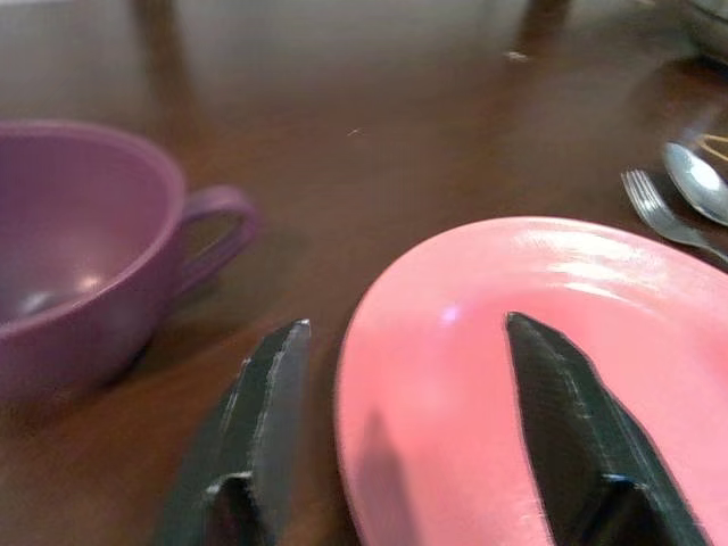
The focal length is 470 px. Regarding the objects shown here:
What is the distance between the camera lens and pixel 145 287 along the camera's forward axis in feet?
0.414

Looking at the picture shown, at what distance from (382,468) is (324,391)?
1.51 inches

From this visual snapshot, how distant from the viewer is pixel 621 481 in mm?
65

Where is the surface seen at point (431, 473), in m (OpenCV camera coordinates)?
(0.020, 0.064, 0.146)

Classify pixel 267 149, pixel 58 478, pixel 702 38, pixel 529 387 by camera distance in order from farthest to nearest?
pixel 702 38 → pixel 267 149 → pixel 58 478 → pixel 529 387

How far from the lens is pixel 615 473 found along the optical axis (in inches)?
2.59

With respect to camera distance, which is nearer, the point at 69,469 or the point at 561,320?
the point at 69,469

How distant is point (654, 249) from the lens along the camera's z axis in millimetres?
219

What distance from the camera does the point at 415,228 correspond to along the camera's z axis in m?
0.232

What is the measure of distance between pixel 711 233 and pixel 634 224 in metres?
0.047

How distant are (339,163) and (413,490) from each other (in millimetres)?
183

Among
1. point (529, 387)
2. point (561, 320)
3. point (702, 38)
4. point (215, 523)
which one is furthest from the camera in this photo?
point (702, 38)

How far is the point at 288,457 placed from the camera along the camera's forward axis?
83mm

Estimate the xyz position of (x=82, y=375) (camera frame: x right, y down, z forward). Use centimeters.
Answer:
(-8.2, 3.0, 13.3)

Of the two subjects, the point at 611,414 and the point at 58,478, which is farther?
the point at 58,478

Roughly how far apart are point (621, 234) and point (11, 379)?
0.798 feet

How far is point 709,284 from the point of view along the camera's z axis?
0.686 ft

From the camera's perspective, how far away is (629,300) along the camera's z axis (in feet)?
0.690

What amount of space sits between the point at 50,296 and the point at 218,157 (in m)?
0.119

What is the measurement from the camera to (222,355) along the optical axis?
0.558 feet

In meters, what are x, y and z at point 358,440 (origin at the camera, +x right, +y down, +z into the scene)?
(-0.003, 0.051, 0.139)

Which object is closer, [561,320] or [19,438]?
[19,438]
